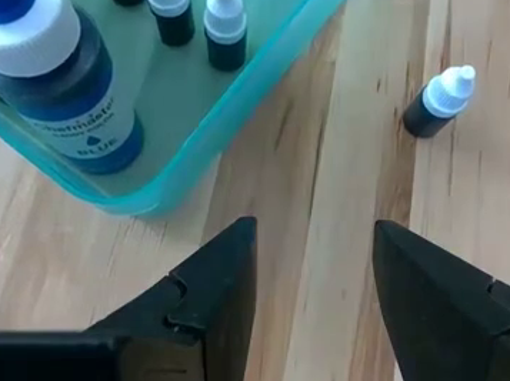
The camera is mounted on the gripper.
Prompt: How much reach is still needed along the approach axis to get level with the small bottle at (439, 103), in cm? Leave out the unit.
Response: 9.3

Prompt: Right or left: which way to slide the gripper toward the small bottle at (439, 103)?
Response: right

